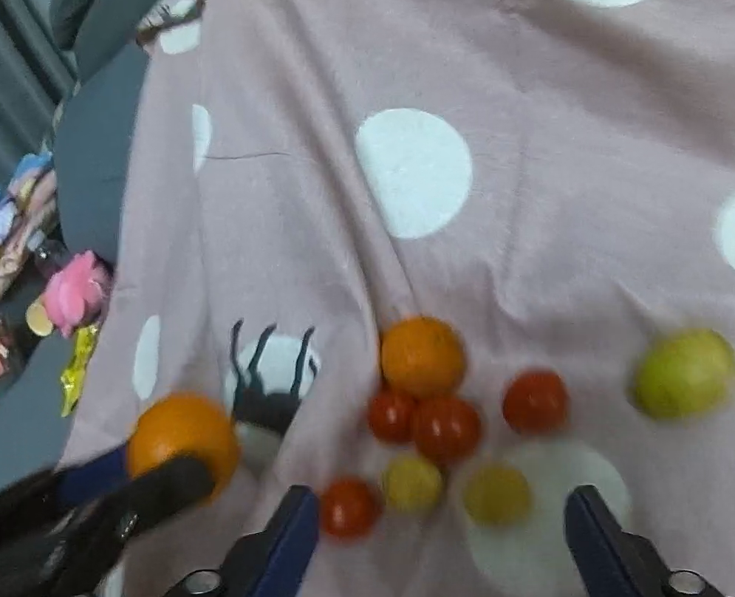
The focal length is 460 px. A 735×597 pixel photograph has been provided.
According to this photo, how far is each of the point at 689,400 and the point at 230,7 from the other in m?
0.382

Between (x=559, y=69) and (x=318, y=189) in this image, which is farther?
(x=318, y=189)

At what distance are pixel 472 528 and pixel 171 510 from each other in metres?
0.121

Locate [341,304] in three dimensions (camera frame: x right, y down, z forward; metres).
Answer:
(-0.014, 0.003, 0.241)

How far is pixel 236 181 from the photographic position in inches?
10.81

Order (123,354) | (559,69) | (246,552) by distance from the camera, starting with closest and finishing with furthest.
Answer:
(246,552) → (559,69) → (123,354)

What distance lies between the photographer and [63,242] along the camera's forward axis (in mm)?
740

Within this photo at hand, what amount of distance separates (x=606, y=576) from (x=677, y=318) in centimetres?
13.7

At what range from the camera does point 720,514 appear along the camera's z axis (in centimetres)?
11.7

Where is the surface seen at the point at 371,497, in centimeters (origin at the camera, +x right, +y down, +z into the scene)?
(0.0, 8.9, 19.1)

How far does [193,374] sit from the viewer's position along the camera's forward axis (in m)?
0.287

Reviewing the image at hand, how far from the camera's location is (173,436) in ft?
0.489

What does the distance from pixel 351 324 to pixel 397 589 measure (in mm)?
130

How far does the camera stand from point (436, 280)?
23.3 centimetres

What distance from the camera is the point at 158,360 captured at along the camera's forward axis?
336mm

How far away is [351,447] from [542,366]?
101 millimetres

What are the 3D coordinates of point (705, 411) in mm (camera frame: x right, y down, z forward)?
(138, 42, 145)

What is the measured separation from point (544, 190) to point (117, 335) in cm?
39.6

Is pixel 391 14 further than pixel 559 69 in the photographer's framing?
Yes

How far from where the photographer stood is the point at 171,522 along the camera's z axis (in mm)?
240

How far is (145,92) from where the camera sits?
388mm

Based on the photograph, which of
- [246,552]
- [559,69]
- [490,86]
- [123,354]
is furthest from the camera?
[123,354]

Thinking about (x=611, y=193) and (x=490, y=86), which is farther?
(x=490, y=86)
